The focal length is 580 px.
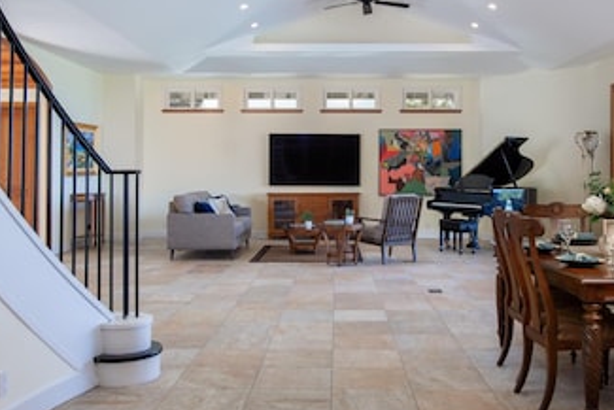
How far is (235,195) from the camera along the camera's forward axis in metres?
10.7

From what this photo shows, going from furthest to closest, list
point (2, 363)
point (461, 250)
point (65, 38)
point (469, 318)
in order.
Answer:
point (461, 250) → point (65, 38) → point (469, 318) → point (2, 363)

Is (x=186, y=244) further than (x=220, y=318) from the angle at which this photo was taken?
Yes

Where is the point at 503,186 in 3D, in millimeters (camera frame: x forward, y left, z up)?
(9507, -3254, 329)

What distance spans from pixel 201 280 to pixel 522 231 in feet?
14.7

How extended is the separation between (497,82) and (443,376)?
7655 millimetres

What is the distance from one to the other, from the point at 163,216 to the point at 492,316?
7.06 metres

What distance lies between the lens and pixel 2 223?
269 cm

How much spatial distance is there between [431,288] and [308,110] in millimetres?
5211

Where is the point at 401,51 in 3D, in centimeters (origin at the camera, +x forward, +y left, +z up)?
(903, -150, 244)

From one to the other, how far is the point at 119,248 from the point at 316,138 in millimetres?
3817

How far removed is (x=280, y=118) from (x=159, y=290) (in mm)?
5148

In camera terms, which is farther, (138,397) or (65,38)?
(65,38)

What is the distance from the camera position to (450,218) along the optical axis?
9.41m

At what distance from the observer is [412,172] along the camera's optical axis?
34.6 feet

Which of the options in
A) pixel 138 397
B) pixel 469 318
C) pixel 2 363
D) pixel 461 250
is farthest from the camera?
pixel 461 250

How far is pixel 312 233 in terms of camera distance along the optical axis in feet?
27.6

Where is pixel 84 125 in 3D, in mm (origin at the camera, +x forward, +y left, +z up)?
(9373, 3546, 1289)

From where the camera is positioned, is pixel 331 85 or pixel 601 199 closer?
pixel 601 199

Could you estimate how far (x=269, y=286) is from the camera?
647cm

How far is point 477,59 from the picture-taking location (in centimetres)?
921

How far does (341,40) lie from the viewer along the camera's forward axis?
9.59 meters

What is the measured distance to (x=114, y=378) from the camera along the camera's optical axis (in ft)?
11.5
